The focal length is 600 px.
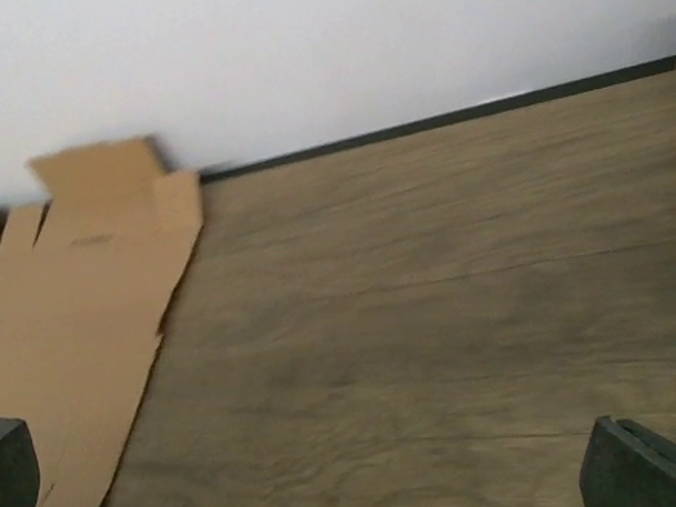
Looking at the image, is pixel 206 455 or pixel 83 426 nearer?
pixel 206 455

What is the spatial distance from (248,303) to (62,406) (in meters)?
0.187

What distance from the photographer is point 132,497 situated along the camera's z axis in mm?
435

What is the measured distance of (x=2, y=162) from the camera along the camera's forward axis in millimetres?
672

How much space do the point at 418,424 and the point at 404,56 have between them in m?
0.323

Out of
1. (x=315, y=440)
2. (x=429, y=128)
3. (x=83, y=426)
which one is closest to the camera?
(x=315, y=440)

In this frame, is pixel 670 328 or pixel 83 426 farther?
pixel 83 426

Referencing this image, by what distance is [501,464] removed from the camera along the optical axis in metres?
0.362

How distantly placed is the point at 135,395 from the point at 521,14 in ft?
1.478

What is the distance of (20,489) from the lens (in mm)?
94

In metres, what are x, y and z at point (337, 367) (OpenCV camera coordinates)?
(-0.001, 0.083, 0.441)

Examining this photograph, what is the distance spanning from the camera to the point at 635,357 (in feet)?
1.222

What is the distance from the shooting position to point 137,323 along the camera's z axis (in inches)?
21.10

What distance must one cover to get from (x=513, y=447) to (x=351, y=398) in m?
0.112

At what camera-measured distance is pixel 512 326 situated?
413mm

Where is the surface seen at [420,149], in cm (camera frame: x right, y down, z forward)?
(7.4, -9.4, 54.7)

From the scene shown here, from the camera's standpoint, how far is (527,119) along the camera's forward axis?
521 mm

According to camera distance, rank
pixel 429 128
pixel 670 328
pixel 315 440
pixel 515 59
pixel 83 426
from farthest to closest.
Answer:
pixel 429 128 > pixel 515 59 > pixel 83 426 > pixel 315 440 > pixel 670 328

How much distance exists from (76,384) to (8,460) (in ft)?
1.549

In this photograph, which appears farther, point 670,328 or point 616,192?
point 616,192

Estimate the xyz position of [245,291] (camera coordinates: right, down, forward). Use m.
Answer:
(-0.081, 0.033, 0.519)

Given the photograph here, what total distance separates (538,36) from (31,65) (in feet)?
1.554

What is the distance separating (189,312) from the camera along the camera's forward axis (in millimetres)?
528
